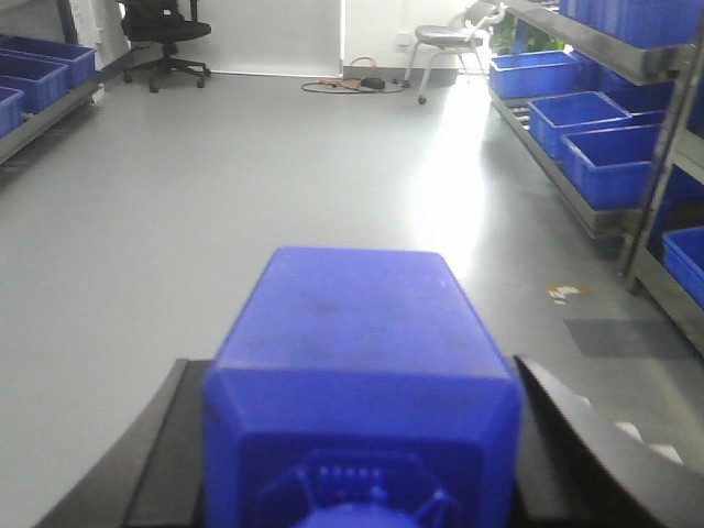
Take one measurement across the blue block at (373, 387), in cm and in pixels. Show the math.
True size ≈ 4.4 cm
Opposite edges: (205, 387), (519, 387)
Size in the image = 519 - 205 = 314 px
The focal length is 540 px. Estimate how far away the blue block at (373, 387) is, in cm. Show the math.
Distance from the camera = focal length · true size / size in the image = 540 · 4.4 / 314 = 7.6 cm
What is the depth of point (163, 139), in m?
2.98
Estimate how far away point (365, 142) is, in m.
2.99
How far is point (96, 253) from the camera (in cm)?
198.3
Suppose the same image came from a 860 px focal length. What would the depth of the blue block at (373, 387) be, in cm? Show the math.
Distance from the camera = focal length · true size / size in the image = 860 · 4.4 / 314 = 12.1 cm
